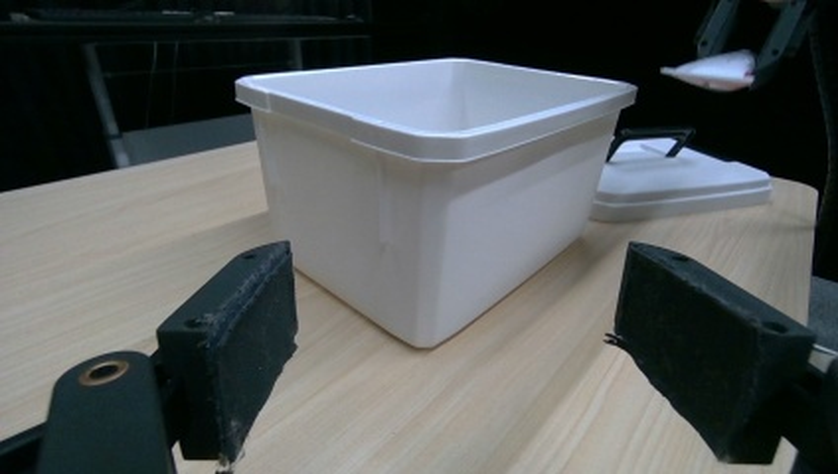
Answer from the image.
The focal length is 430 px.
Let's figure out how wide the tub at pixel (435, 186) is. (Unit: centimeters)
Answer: Around 24.7 cm.
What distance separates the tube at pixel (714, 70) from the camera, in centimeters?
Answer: Around 23.0 cm.
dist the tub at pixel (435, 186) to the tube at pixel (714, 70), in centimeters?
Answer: Around 16.9 cm.
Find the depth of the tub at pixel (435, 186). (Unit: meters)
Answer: Around 0.196 m.
